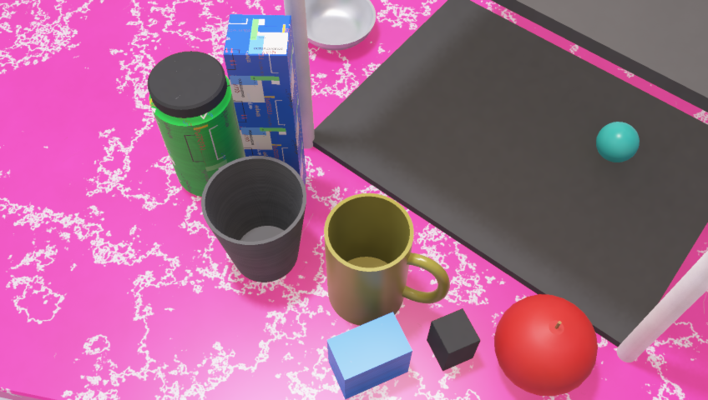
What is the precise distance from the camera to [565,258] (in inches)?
25.45

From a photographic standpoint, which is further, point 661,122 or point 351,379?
point 661,122

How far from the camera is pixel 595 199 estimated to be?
0.680m

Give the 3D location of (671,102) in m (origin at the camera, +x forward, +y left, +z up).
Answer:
(0.756, -0.340, 0.105)

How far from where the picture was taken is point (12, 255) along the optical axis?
656 millimetres

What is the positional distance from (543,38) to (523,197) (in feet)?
0.705

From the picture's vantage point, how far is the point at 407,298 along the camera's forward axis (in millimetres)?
608

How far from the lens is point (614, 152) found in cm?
67.7

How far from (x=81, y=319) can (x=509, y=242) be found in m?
0.392

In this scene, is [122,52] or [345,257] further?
[122,52]

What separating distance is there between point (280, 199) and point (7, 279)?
260 mm

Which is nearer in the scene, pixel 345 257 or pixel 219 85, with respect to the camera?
pixel 219 85

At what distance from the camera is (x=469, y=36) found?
31.22 inches

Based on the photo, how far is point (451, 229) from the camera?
26.07 inches

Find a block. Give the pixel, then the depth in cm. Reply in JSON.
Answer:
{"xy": [369, 355], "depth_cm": 55.2}

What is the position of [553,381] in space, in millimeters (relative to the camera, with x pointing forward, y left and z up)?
(540, -153, -139)

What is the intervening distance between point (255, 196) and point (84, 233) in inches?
6.84

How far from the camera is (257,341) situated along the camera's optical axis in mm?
613
